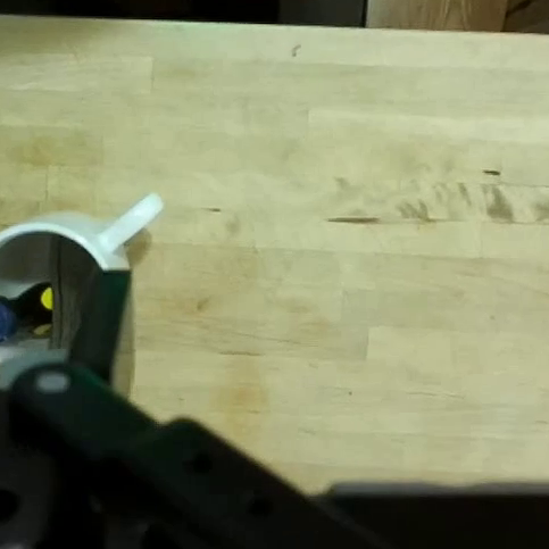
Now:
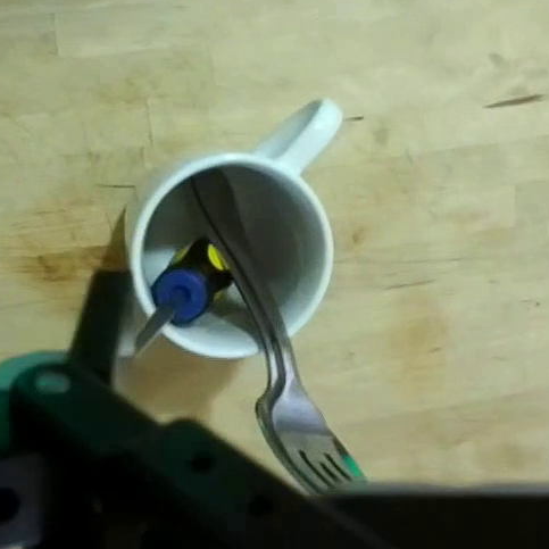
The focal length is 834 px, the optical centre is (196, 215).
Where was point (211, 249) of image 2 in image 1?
[48, 291]
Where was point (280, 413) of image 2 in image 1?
hidden
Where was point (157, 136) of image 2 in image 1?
[51, 195]
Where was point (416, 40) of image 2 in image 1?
[274, 155]
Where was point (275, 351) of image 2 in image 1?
hidden
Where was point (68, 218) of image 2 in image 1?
out of view
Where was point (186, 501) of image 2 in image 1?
on the gripper
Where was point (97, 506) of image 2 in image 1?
on the gripper
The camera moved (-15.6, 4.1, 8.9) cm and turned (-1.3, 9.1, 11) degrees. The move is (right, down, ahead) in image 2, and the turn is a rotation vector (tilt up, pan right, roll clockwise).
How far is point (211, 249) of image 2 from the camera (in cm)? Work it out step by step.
Match in image 1: (48, 291)
Lens distortion: small
With the camera's turn undone = (48, 291) rotated by (1.3, -9.1, -11) degrees = (-76, 316)
Parallax in x = -76 - 211 = -287 px
Pixels from centre = -76 - 196 = -272 px
Depth = (focal length × move right - pixels from centre × move ahead) / parallax = (834 × (-15.6) - (-272) × 8.9) / (-287) = (-13010.4 - (-2420.8)) / (-287) = -10589.6 / (-287) = 36.9 cm
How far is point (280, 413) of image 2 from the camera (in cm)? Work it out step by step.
Match in image 1: hidden, so can't triangulate
Estimated depth ≈ 30.8 cm
